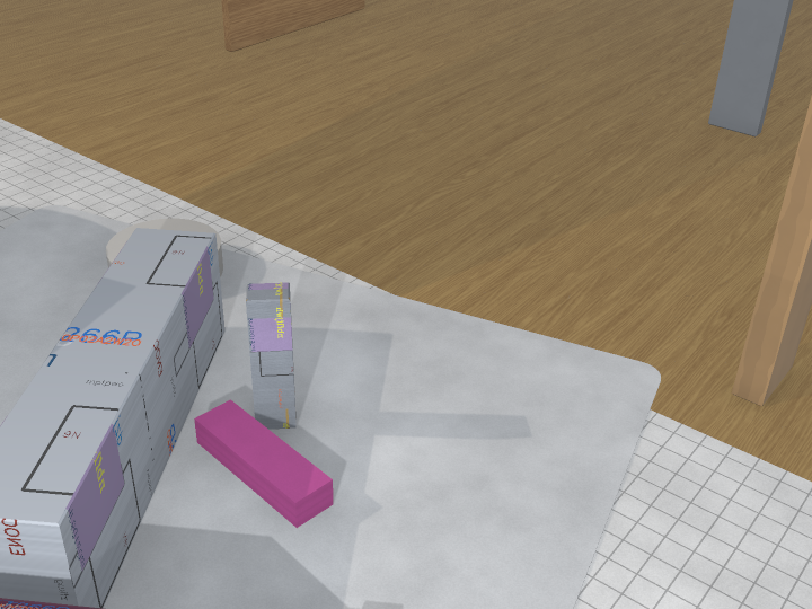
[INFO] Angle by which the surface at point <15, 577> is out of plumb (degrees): 0 degrees
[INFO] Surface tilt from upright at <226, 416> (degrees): 90 degrees
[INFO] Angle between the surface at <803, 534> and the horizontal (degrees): 0 degrees
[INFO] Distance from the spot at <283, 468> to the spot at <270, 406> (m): 0.045 m
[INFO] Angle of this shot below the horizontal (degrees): 33 degrees
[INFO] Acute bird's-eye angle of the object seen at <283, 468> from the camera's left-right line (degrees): 46 degrees
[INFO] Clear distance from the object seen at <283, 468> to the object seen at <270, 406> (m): 0.005 m
